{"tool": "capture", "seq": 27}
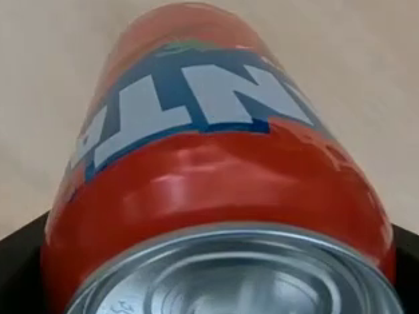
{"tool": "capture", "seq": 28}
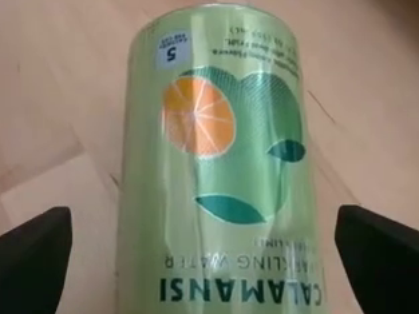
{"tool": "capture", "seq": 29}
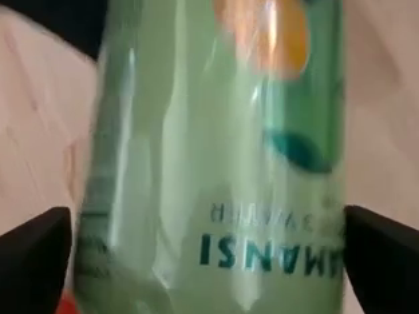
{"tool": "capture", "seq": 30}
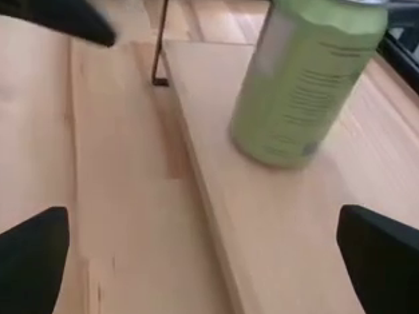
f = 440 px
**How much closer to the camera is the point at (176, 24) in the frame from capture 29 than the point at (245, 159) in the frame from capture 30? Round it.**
9 inches.

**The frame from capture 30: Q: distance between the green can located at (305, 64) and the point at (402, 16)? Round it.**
16 inches.

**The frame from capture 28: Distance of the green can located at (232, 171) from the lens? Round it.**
5 inches.

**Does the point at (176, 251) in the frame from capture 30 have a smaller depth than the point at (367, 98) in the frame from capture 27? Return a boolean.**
False

